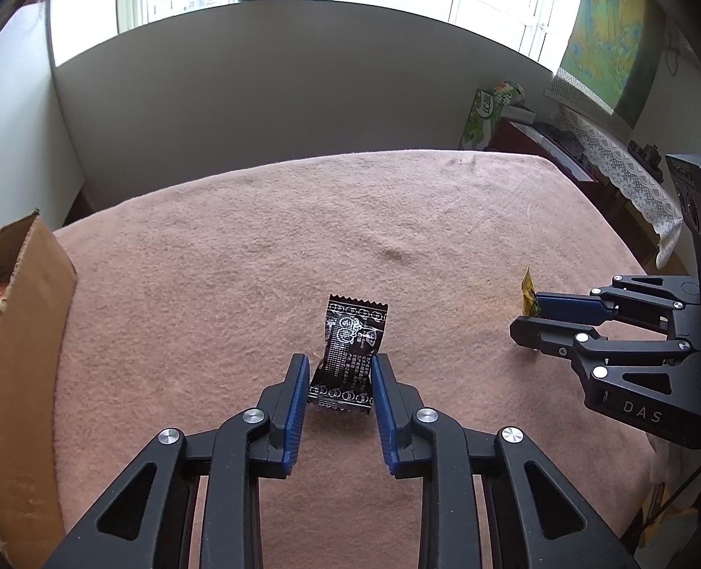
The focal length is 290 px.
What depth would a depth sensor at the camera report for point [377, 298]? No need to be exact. approximately 162 millimeters
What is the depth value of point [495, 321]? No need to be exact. approximately 162 millimeters
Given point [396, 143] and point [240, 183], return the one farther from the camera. point [396, 143]
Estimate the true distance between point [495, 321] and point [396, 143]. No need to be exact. approximately 746 millimeters
